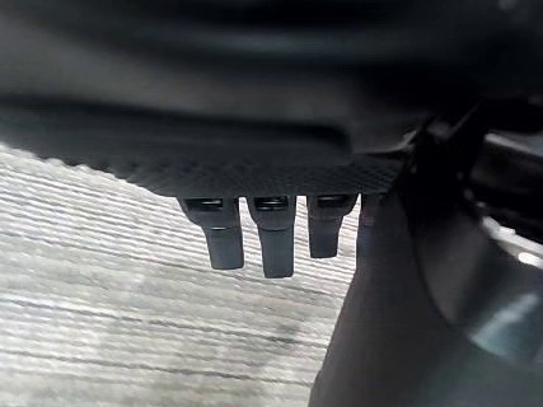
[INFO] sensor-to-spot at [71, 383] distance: 170mm
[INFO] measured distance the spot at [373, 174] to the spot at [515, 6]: 43mm
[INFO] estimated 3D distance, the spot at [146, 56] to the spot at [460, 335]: 59mm
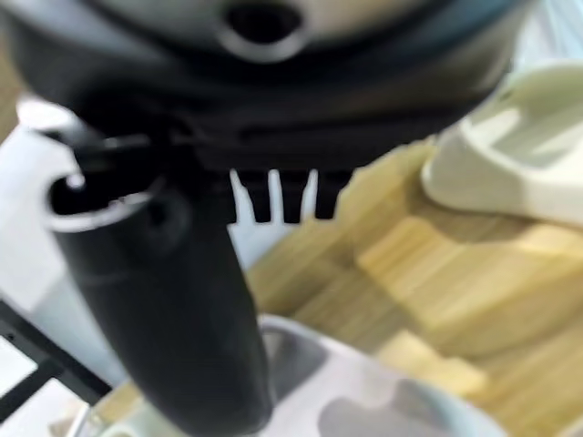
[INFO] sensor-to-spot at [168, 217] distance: 60mm
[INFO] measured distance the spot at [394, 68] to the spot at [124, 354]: 89mm
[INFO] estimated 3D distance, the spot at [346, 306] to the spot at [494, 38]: 218mm
